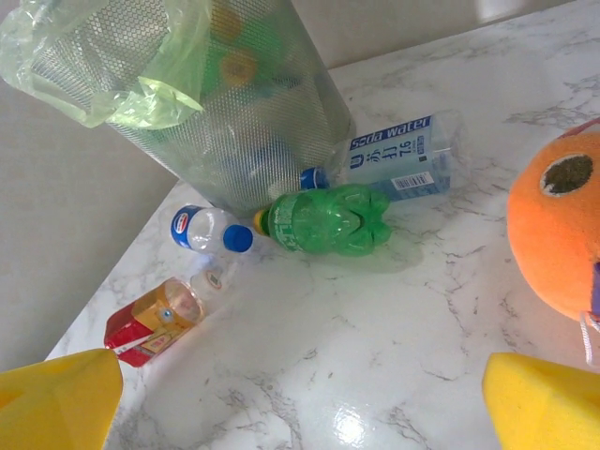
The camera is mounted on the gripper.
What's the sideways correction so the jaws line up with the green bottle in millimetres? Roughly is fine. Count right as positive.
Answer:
14
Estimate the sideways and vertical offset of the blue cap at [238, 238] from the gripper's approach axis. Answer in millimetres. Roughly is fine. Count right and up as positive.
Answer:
[-71, -108]
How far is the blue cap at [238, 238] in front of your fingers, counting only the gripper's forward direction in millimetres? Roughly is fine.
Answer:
294
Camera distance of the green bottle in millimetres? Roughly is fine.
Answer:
311
